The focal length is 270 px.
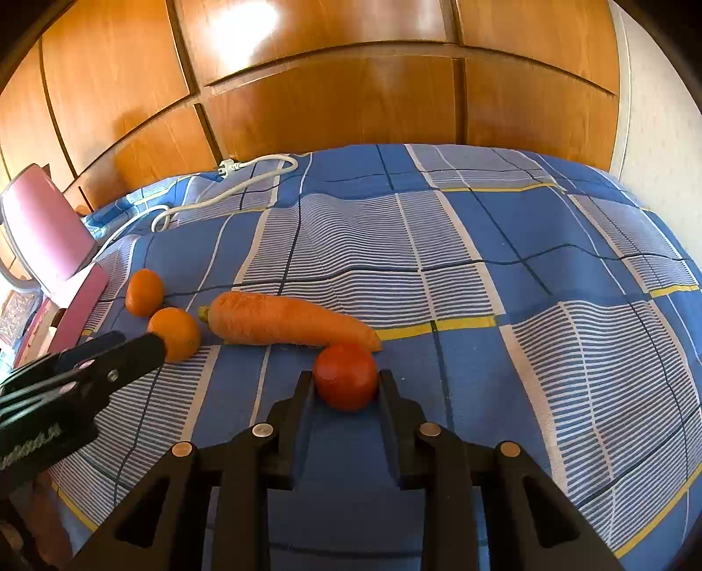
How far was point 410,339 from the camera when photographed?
134 mm

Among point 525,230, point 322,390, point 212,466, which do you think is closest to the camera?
point 212,466

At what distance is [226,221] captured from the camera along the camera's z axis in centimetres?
24.8

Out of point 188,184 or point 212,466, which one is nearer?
point 212,466

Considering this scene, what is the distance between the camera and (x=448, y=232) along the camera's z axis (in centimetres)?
18.9

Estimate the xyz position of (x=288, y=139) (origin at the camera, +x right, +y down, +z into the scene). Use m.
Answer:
(-0.086, -0.251, 0.347)

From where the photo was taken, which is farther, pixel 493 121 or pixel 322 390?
pixel 493 121

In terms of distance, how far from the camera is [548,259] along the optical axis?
0.494 feet

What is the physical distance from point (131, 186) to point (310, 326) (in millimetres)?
529

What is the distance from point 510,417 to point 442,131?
399 millimetres

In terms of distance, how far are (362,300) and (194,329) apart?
0.103 m

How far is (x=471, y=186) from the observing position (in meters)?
0.232

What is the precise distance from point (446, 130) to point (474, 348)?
36.3 cm

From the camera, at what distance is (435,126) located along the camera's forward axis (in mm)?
325

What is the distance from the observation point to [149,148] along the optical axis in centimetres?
32.0

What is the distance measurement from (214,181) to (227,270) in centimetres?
25.9

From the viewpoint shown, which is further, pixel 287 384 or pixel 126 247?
pixel 126 247

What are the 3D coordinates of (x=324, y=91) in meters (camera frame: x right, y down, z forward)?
(-0.029, -0.301, 0.291)

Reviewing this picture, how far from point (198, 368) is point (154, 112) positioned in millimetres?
445

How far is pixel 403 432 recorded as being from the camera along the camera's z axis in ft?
0.250

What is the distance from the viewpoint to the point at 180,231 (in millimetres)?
245

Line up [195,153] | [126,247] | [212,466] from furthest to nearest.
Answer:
[195,153] → [126,247] → [212,466]

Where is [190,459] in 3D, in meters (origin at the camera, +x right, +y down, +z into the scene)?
(-0.044, 0.043, 0.058)
